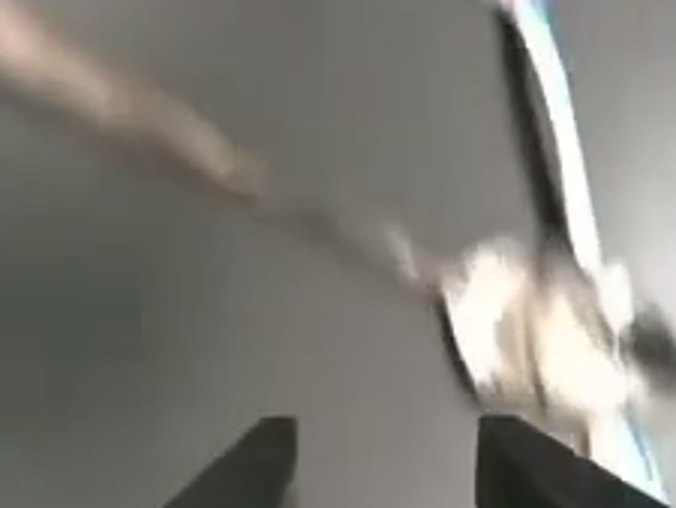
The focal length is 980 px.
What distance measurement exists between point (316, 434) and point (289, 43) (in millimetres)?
82

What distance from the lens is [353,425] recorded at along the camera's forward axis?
0.211 m

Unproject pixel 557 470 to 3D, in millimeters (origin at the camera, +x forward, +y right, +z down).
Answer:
(90, 20, 20)

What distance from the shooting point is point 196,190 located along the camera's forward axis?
0.195m

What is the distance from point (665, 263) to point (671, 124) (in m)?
0.034

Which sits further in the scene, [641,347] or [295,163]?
[641,347]

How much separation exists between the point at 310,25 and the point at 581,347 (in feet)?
0.326

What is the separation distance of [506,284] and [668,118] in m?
0.060

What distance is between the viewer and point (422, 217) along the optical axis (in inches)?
8.51

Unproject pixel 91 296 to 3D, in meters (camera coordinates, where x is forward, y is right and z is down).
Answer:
(0.188, -0.048, 0.008)

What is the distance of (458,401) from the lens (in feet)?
0.727

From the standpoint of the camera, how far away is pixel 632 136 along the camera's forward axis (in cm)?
23.8

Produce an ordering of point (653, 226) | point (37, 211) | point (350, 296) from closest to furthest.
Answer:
1. point (37, 211)
2. point (350, 296)
3. point (653, 226)

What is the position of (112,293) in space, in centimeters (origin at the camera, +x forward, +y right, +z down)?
(19.0, -4.4, 0.8)

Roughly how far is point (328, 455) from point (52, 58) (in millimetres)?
99

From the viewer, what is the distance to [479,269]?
0.222m

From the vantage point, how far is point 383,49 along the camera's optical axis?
21.1 cm

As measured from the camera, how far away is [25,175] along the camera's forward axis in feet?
0.598

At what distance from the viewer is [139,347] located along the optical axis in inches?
7.56

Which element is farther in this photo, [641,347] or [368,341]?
[641,347]

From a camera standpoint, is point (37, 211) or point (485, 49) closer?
point (37, 211)

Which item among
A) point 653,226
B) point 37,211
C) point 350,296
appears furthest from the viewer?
point 653,226

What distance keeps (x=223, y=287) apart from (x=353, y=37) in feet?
0.195
